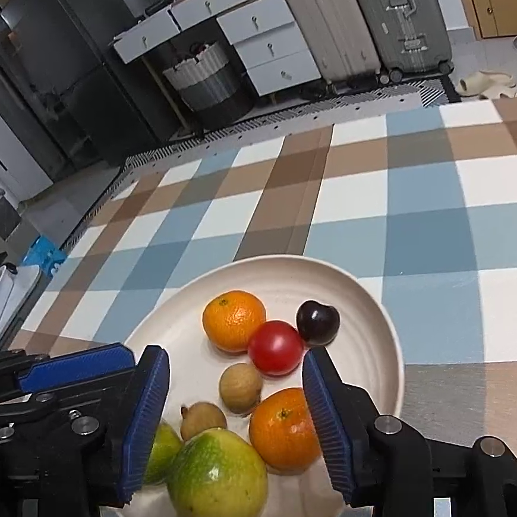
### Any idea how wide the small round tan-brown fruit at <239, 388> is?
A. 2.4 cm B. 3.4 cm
A. 2.4 cm

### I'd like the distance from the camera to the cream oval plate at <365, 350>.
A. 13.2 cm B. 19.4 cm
B. 19.4 cm

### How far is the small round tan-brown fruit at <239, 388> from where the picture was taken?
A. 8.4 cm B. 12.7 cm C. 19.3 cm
C. 19.3 cm

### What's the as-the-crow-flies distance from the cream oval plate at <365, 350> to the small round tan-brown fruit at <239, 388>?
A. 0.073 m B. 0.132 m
A. 0.073 m

